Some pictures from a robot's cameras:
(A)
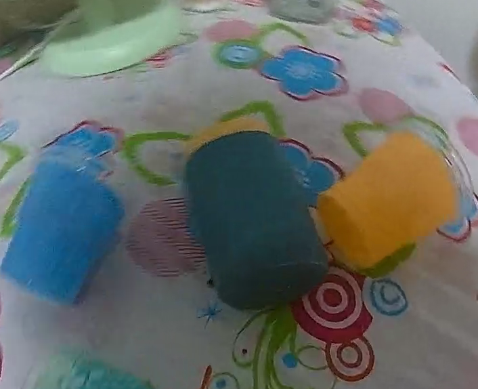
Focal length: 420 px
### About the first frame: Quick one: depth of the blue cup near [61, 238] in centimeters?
22.2 cm.

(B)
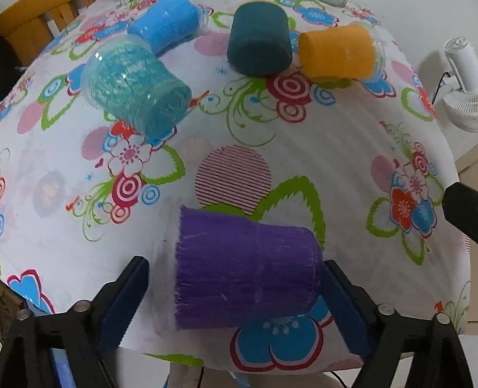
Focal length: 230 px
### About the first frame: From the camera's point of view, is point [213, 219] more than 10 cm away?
Yes.

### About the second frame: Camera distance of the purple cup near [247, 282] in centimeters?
8.9 cm.

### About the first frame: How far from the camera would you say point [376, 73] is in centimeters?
39.5 cm.

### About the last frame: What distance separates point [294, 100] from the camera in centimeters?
21.0 cm.

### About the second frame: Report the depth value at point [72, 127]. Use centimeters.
19.3 cm.

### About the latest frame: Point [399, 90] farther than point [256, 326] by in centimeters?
10.1 cm.

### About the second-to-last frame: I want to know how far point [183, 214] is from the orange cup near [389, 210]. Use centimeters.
13.8 cm.

